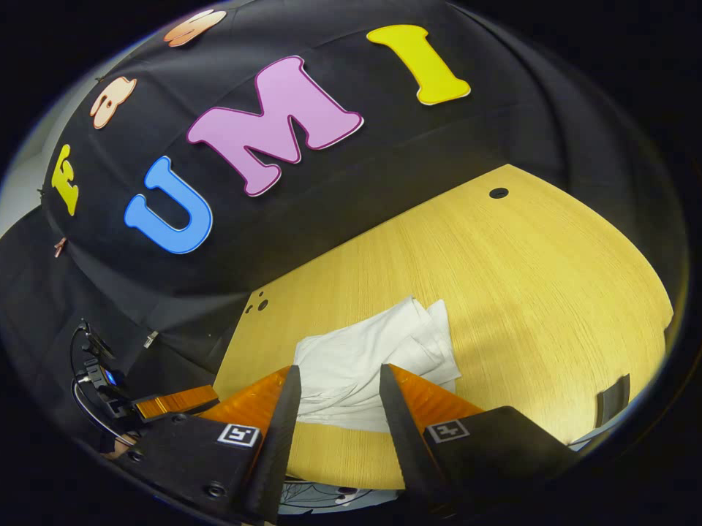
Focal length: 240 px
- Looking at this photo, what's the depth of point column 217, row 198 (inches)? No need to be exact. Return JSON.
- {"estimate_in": 22}
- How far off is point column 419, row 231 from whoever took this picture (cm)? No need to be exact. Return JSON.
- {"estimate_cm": 61}
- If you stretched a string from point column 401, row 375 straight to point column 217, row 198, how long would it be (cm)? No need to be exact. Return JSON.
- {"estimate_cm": 66}
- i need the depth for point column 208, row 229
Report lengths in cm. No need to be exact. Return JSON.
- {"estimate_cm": 61}
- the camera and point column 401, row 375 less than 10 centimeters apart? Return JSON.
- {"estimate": false}
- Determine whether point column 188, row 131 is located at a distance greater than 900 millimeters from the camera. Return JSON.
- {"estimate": false}
